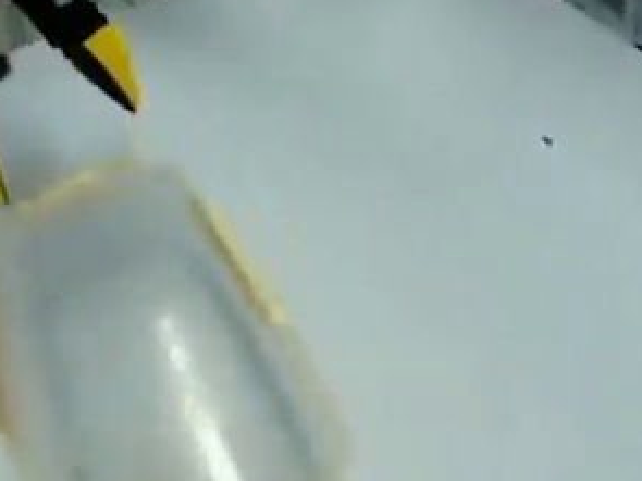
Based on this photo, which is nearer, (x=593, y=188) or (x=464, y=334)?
(x=464, y=334)

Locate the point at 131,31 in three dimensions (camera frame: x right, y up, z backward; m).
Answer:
(-0.213, 0.272, -0.499)

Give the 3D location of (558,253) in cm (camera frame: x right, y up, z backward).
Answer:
(16.9, 0.0, -29.7)

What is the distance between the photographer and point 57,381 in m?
0.206

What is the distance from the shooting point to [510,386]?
22.8 centimetres

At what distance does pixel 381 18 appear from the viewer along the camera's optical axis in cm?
53.9

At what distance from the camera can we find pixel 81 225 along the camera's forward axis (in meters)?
0.280

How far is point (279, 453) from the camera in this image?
195 mm

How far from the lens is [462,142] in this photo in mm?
366

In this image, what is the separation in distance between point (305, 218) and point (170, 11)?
1.391ft

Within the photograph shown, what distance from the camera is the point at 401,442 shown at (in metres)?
0.203

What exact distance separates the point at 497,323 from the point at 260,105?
0.822 feet

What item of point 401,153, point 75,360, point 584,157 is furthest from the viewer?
point 584,157

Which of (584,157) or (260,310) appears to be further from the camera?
(584,157)

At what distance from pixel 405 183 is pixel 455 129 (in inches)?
3.83

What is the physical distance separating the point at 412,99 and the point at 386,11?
0.233 meters

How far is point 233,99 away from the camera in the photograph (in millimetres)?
383

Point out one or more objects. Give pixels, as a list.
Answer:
- clear plastic food container [142,388]
